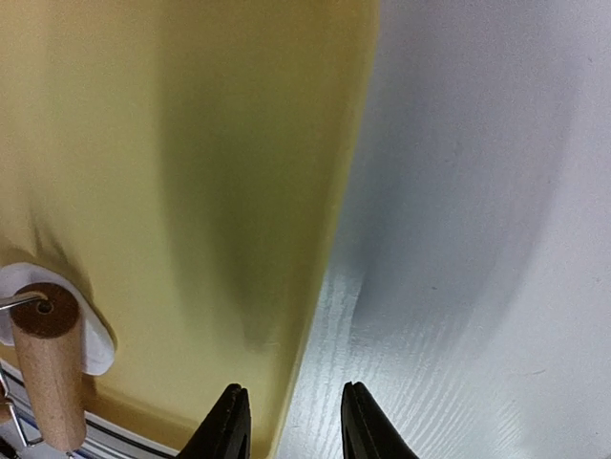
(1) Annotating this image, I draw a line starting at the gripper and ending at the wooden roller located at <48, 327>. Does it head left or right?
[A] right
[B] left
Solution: B
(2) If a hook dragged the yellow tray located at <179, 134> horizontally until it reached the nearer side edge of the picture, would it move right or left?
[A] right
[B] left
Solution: B
